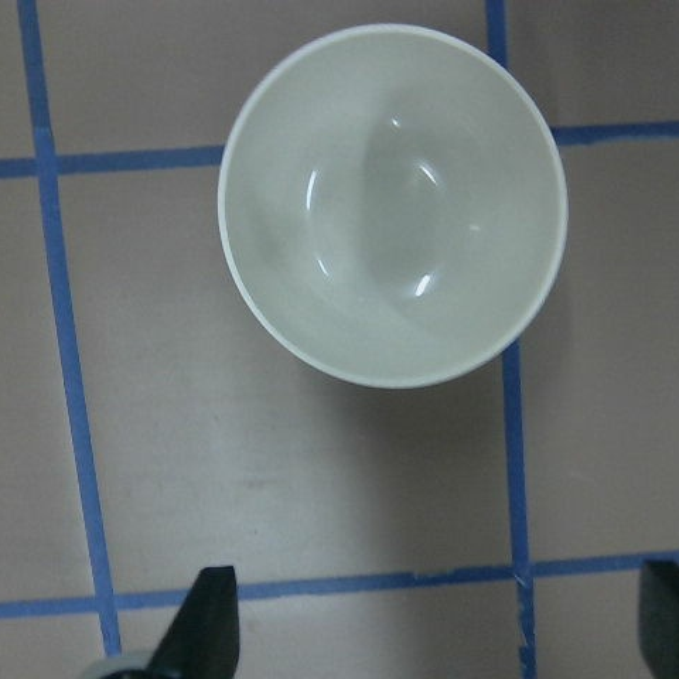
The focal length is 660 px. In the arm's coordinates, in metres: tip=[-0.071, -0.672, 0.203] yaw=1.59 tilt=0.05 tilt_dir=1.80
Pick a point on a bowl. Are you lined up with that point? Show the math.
Bowl: at (393, 197)
Where the gripper would land: (391, 406)
Offset right in the picture ≈ 0.003 m
Offset up in the picture ≈ 0.115 m
Picture right, in the arm's axes = (cos(yaw), sin(yaw)) = (cos(1.59), sin(1.59)) = (-0.019, 1.000)
Picture up, in the arm's axes = (-sin(yaw), cos(yaw)) = (-1.000, -0.019)
Move = offset right * picture right + offset up * picture up = 0.003 * (-0.019, 1.000) + 0.115 * (-1.000, -0.019) = (-0.115, 0.001) m
Goal = tip + move = (-0.071, -0.672) + (-0.115, 0.001) = (-0.186, -0.671) m
Distance to move = sqrt((-0.115)^2 + 0.001^2) = 0.115 m
Lined up (within 0.02 m)? 0.115 >= 0.02, so no
